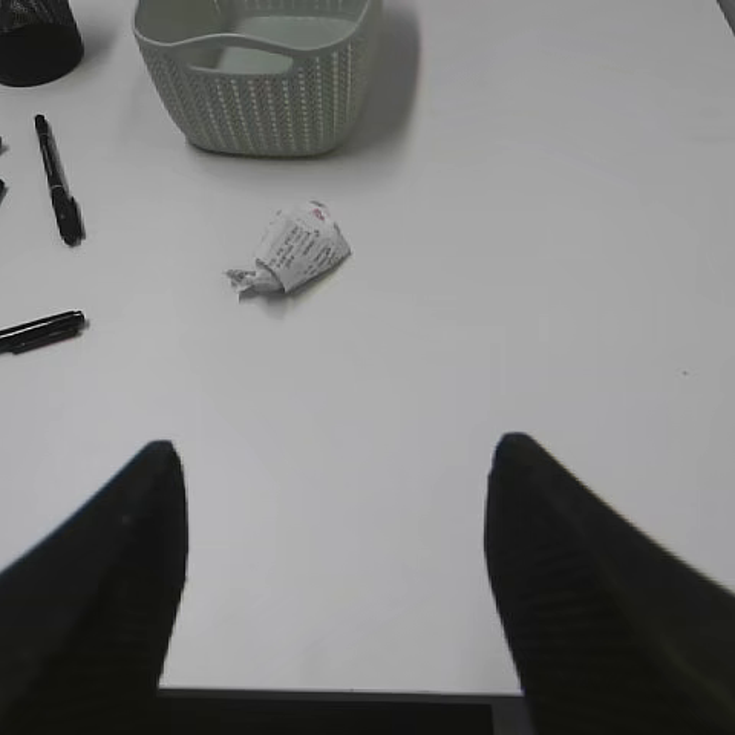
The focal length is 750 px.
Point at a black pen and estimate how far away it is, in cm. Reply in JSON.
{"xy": [65, 207], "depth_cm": 48.5}
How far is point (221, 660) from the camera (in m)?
0.317
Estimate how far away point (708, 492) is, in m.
0.350
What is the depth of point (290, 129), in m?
0.486
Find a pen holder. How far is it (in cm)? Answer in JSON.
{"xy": [28, 39], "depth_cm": 56.5}
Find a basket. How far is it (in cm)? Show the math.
Location: (256, 77)
Edge pixels: (152, 78), (368, 78)
Size in pixels = 368 - 152 = 216 px
Real size ~ 13.7 cm
Depth = focal length * real size / size in pixels = 750 * 13.7 / 216 = 47.6 cm
